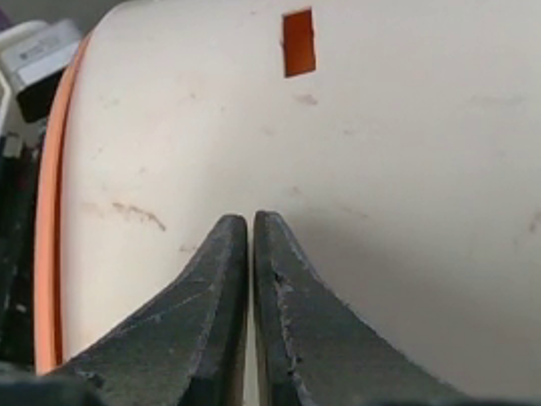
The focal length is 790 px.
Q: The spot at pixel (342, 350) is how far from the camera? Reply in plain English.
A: From where the picture was taken, the spot at pixel (342, 350) is about 87 mm away.
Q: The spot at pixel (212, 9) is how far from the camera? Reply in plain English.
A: From where the picture was taken, the spot at pixel (212, 9) is about 168 mm away.
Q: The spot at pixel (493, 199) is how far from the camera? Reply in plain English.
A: From where the picture was taken, the spot at pixel (493, 199) is about 136 mm away.
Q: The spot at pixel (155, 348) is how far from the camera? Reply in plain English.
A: From where the picture was taken, the spot at pixel (155, 348) is about 87 mm away.
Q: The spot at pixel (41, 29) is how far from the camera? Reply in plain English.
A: From where the picture was taken, the spot at pixel (41, 29) is about 352 mm away.
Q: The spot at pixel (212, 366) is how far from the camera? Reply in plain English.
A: From where the picture was taken, the spot at pixel (212, 366) is about 83 mm away.
